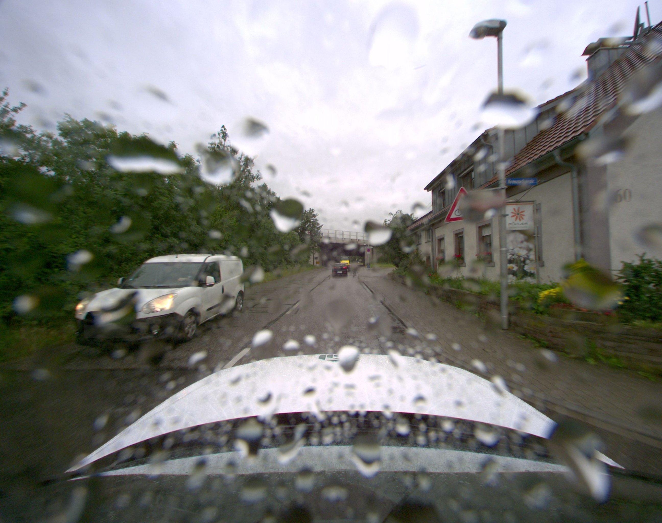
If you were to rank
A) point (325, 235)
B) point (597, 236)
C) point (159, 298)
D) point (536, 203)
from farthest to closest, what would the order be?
1. point (325, 235)
2. point (536, 203)
3. point (597, 236)
4. point (159, 298)

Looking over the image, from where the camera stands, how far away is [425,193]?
18.9 feet

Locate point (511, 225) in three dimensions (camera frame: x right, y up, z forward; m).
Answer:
(4.85, 0.94, 6.85)

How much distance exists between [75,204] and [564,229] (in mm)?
14416

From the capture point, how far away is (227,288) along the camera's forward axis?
6729mm

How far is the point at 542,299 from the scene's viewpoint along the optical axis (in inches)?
207

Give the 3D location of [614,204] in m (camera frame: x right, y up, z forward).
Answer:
(6.57, 1.28, 5.83)

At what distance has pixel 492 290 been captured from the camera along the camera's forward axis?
6113 millimetres

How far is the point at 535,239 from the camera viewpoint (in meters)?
7.79

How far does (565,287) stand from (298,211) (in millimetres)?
56387

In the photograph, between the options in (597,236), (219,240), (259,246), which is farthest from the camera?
(259,246)

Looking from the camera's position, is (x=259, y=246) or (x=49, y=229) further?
(x=259, y=246)

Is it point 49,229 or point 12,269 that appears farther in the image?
point 49,229

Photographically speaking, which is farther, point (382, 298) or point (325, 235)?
point (325, 235)

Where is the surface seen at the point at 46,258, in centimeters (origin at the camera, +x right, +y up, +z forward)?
(-644, 3, 551)

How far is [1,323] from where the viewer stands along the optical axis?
3.98m

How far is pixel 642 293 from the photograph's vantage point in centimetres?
490

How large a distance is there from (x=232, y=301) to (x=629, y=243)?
10.1 m

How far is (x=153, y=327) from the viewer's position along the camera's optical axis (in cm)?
430

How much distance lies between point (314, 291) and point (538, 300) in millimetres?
9062

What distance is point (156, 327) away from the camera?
14.4 ft

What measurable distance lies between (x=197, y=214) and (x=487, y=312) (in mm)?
13156

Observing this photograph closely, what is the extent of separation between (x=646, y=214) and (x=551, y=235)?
1724 millimetres
